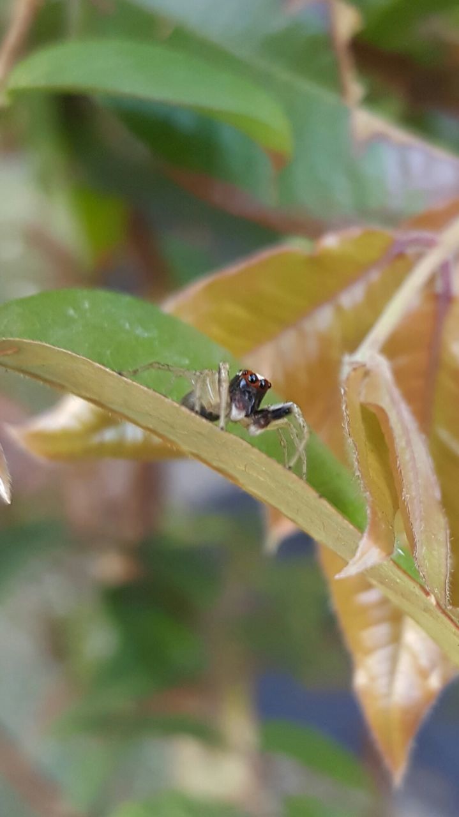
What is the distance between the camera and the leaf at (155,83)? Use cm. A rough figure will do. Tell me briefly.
That's 11 cm.

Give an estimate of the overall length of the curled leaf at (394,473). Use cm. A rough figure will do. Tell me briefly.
That's around 2 cm.

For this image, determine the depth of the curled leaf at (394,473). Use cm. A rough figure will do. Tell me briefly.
Estimated at 9 cm.

